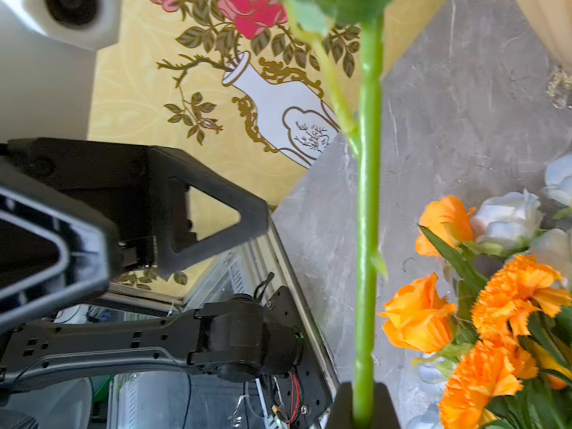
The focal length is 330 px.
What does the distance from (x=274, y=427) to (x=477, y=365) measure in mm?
351

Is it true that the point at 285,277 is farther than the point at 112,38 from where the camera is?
Yes

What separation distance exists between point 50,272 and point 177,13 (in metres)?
0.506

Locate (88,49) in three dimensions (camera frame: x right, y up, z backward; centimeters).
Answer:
(-8.5, 6.9, -16.9)

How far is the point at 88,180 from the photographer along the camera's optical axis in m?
0.175

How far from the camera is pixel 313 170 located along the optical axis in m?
0.642

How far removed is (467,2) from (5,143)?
61.6 cm

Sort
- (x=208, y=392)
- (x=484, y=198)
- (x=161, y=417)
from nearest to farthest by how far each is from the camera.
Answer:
1. (x=484, y=198)
2. (x=208, y=392)
3. (x=161, y=417)

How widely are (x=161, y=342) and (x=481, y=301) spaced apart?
0.352 meters

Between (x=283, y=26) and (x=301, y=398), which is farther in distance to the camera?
(x=283, y=26)

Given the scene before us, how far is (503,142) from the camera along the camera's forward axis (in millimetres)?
371

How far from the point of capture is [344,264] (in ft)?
1.627

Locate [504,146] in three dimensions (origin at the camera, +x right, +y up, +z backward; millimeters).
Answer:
(272, 80, -367)

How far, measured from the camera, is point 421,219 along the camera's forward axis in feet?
1.153

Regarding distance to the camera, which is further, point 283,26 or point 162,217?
point 283,26

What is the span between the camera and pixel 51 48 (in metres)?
0.163

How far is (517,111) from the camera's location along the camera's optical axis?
0.370 meters

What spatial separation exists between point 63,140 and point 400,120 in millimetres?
466

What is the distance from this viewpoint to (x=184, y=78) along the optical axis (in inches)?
22.50

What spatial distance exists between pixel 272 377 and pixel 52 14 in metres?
0.471

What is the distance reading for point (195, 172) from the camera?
0.604ft

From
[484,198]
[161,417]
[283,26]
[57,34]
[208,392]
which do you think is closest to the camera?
[57,34]

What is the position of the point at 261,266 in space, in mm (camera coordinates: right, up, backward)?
(-37, -89, -638)
